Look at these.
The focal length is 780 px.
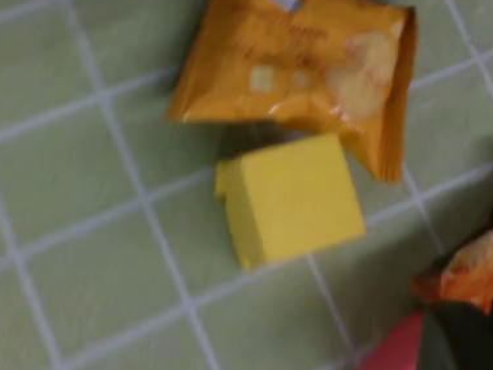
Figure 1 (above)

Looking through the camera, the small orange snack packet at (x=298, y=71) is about 272 mm away.
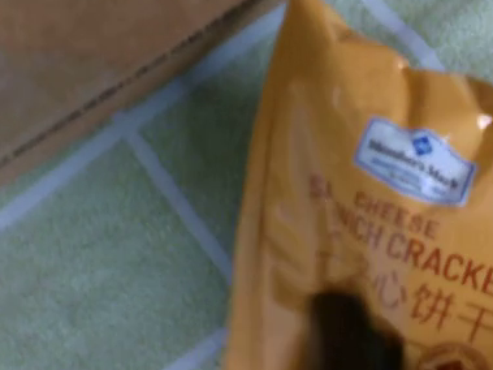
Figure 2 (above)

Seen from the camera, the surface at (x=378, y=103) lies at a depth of 101 mm.
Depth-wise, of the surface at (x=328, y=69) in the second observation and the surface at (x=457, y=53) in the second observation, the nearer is the surface at (x=328, y=69) in the second observation.
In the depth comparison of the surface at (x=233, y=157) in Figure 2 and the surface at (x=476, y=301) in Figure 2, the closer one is the surface at (x=476, y=301) in Figure 2.
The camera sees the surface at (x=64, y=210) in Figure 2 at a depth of 133 mm.
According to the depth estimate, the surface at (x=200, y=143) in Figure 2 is 133 mm from the camera.
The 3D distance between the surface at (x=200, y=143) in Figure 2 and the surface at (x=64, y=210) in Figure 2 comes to 26 mm.
